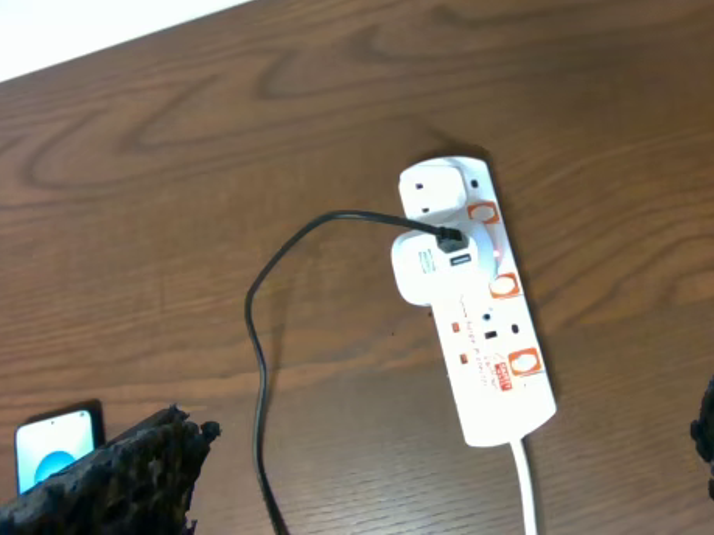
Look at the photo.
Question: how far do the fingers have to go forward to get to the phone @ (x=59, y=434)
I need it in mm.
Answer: approx. 236 mm

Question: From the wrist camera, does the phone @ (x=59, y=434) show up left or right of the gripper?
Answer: left

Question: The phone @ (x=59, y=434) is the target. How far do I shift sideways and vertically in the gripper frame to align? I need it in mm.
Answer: left 302 mm, down 234 mm

